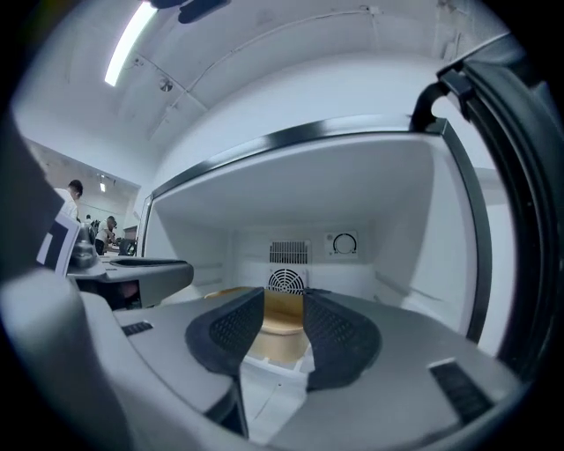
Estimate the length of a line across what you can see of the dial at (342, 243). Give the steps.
True size ≈ 4.9 cm
Edges: (332, 243), (356, 243)
Size in the image = 356 − 332 = 24 px
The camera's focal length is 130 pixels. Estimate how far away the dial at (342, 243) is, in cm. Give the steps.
Depth = focal length × true size ÷ size in the image = 130 × 4.9 ÷ 24 = 26.5 cm
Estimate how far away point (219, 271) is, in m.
0.324
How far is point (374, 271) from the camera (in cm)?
21.0
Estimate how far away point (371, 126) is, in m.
0.069
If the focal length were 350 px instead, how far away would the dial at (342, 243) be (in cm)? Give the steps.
Depth = focal length × true size ÷ size in the image = 350 × 4.9 ÷ 24 = 71.5 cm
